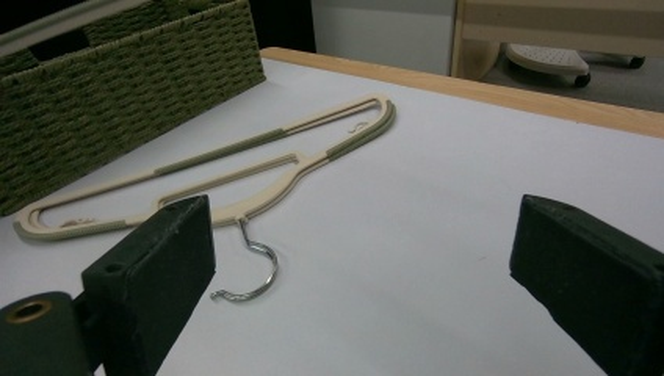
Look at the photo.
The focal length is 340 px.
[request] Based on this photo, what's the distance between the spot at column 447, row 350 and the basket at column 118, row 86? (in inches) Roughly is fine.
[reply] 17 inches
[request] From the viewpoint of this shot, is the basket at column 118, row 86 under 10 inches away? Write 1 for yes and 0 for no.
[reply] 0
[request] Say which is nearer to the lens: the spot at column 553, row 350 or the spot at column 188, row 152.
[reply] the spot at column 553, row 350
